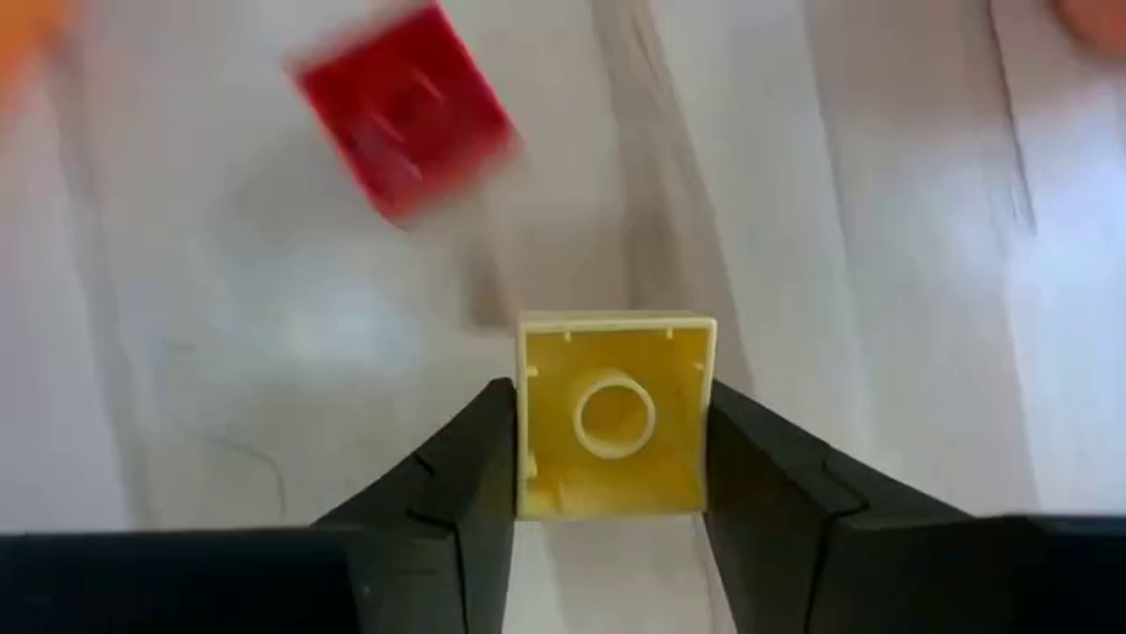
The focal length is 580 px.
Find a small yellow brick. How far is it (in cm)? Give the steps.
Position in the image: (616, 367)
Edge pixels: (616, 312), (616, 515)
Apparent size = 515 - 312 = 203 px
Actual size ≈ 3.4 cm
Distance = focal length * actual size / apparent size = 580 * 3.4 / 203 = 9.7 cm
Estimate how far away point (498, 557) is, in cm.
8.2
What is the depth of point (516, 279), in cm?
14.1
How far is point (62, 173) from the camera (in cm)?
12.8
